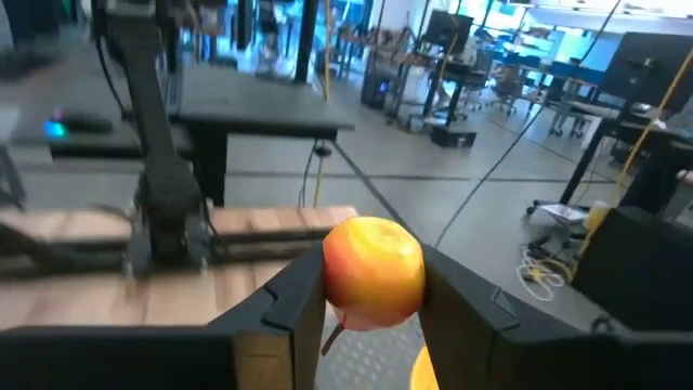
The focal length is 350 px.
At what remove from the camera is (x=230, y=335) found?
3.6 cm

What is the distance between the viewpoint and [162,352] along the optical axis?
35 millimetres

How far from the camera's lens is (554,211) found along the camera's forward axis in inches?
114.32

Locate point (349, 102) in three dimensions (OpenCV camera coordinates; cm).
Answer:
(6.6, -152.2, 559.2)

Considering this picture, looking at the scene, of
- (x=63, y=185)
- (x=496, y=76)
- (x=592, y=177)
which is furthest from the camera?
(x=496, y=76)

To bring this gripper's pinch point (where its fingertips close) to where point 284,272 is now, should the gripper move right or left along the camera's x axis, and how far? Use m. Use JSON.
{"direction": "left", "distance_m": 0.025}

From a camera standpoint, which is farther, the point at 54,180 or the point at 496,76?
the point at 496,76

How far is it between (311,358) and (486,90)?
6.585 m

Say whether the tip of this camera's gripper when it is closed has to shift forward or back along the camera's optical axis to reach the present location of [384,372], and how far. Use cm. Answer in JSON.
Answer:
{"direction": "forward", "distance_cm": 20.0}

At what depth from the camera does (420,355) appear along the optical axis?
0.809 ft

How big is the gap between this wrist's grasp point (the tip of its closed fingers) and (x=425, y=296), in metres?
0.020

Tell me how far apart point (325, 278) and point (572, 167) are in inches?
218.29

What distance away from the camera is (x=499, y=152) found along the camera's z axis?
4.727 m

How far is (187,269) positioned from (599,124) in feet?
9.849

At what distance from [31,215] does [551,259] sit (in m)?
2.739

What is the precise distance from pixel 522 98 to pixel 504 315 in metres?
6.560

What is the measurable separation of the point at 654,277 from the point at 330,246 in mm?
2446

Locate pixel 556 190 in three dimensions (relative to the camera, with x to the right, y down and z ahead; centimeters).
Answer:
(231.6, -9.2, 384.9)

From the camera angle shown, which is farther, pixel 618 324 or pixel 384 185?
pixel 384 185

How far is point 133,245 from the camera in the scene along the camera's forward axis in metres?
0.571

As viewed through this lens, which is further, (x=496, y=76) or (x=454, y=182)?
(x=496, y=76)

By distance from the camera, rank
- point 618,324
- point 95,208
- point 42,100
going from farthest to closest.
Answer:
1. point 42,100
2. point 618,324
3. point 95,208

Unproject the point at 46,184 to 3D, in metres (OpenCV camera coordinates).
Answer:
(-1.932, -0.090, 2.260)

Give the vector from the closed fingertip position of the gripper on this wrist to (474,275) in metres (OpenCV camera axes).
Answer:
(0.020, 0.000, -0.026)

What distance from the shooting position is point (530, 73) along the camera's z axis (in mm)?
5450

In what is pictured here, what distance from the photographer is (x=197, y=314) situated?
0.512 m

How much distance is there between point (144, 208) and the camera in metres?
0.515
